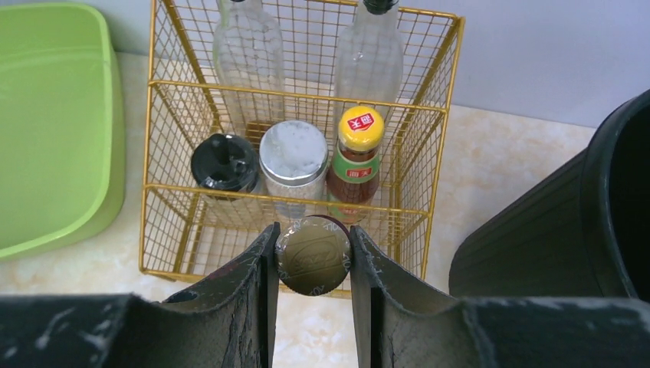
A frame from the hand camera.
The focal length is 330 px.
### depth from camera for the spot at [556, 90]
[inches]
18.5 in.

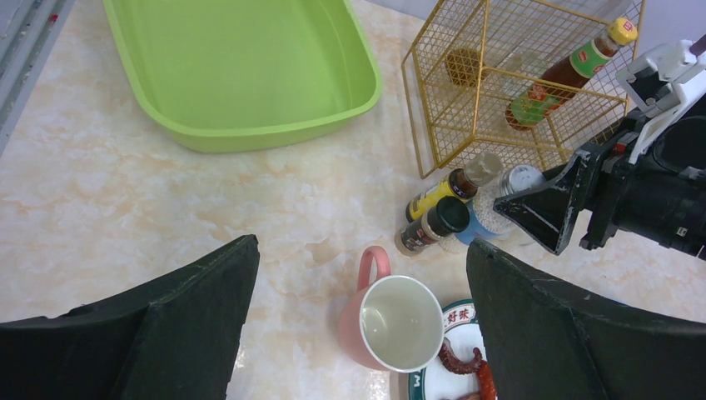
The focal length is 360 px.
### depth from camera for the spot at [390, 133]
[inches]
20.7 in.

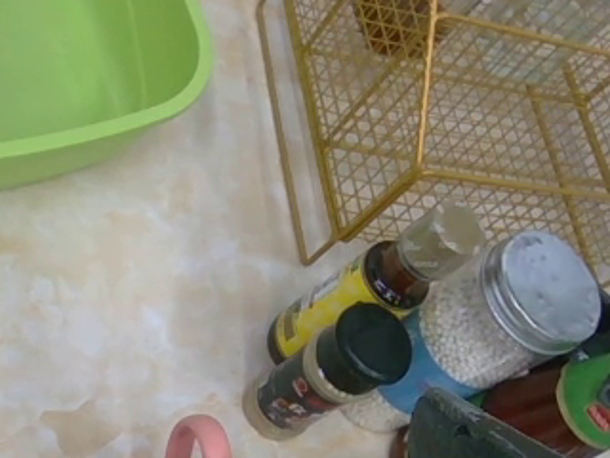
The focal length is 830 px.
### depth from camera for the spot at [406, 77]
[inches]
26.1 in.

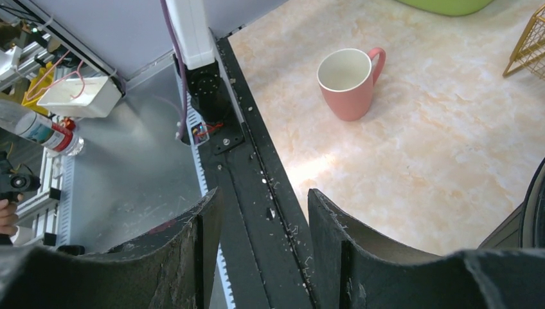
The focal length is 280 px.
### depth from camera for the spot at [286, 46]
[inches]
24.7 in.

